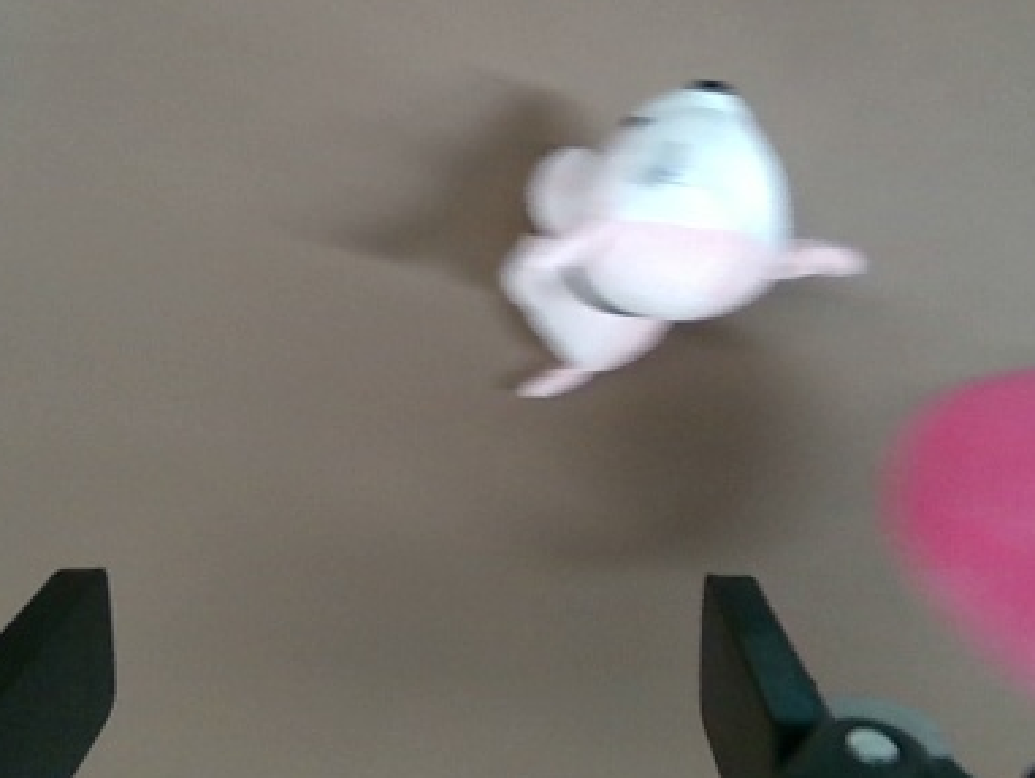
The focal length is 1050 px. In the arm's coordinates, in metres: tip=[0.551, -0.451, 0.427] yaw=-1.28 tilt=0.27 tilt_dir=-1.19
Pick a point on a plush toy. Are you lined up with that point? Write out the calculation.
Plush toy: pixel (665, 223)
Spot straight below the gripper: (248, 313)
Offset right in the picture ≈ 0.172 m
Offset up in the picture ≈ 0.050 m
Picture right, in the arm's axes = (cos(yaw), sin(yaw)) = (cos(-1.28), sin(-1.28)) = (0.287, -0.958)
Picture up, in the arm's axes = (-sin(yaw), cos(yaw)) = (0.958, 0.287)
Move = offset right * picture right + offset up * picture up = 0.172 * (0.287, -0.958) + 0.050 * (0.958, 0.287) = (0.097, -0.150) m
New position = tip + move = (0.551, -0.451) + (0.097, -0.150) = (0.648, -0.601) m
Distance to move = sqrt(0.097^2 + (-0.150)^2) = 0.179 m
Lined up (within 0.02 m)? 0.179 >= 0.02, so no
